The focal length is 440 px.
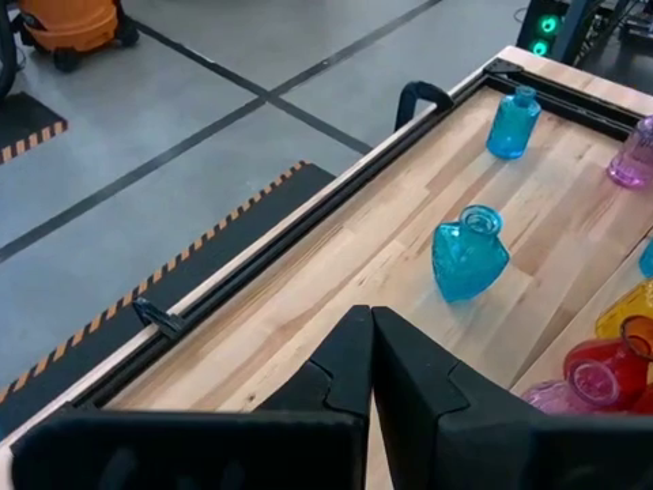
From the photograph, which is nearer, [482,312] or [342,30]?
[482,312]

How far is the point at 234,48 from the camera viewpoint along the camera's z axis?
2.712 metres

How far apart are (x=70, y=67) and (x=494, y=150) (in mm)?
2645

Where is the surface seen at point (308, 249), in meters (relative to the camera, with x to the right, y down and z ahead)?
(-0.025, 0.007, 0.608)

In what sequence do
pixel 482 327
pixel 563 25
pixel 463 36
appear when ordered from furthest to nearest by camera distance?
pixel 463 36
pixel 563 25
pixel 482 327

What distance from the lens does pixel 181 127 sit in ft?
7.229

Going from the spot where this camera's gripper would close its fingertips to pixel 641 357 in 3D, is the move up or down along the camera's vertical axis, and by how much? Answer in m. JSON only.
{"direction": "down", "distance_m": 0.076}

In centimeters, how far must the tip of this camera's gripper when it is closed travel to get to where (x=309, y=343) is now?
42.1

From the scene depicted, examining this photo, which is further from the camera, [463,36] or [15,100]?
[463,36]

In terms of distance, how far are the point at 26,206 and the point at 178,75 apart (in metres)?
1.110

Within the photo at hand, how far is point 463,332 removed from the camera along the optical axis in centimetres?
52.7

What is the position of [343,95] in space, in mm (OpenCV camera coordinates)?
(93, -806, 2389)

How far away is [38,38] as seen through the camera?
8.104ft

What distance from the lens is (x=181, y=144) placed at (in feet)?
6.947

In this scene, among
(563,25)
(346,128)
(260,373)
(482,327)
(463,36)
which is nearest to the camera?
(260,373)

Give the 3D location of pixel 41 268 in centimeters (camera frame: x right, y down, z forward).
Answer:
(-106.7, 9.0, 165.5)

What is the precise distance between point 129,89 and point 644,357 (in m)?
2.633

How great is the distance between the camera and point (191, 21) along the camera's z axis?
2.922 m

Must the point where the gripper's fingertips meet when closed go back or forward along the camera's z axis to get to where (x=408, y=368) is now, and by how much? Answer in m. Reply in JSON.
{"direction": "back", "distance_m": 0.037}

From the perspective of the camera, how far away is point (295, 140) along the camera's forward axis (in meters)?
2.146

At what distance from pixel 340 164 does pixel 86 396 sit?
1.693 m

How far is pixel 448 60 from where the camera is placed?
2.631 m

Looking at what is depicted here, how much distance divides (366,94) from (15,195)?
173.9cm

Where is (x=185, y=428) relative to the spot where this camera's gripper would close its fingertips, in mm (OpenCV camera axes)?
(-23, -6, -75)

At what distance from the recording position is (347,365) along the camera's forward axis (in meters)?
0.073

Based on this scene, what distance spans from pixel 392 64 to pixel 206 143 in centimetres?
122.1

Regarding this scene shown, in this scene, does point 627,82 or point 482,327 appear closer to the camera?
point 482,327
